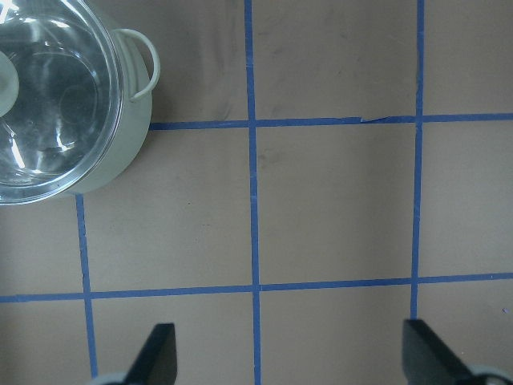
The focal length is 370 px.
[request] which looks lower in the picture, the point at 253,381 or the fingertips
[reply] the point at 253,381
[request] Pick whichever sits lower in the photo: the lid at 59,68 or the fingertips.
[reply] the fingertips
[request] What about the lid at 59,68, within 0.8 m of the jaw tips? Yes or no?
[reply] yes
